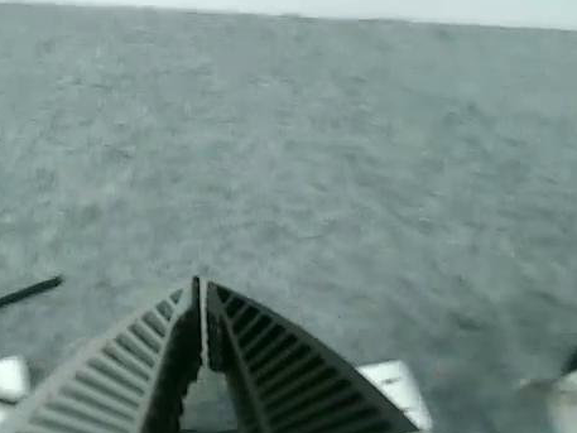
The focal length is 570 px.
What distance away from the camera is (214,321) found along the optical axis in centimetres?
11.2

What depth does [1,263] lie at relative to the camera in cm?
22.6

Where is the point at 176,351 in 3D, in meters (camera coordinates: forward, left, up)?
(0.102, 0.020, -0.024)

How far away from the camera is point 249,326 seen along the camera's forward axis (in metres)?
0.106

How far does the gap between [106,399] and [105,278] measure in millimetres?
152

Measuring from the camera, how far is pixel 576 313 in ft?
0.922

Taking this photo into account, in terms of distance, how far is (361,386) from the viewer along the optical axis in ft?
0.294

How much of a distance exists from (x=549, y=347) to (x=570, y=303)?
3.1 centimetres

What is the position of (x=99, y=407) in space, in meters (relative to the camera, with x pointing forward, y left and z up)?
(0.085, 0.028, -0.028)

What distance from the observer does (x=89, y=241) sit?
24.1 cm

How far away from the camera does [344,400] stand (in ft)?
0.285

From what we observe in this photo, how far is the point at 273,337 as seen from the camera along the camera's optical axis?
104 millimetres

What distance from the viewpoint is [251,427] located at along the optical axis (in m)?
0.088

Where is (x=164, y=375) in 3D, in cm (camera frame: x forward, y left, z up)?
(9.4, 2.0, -2.6)
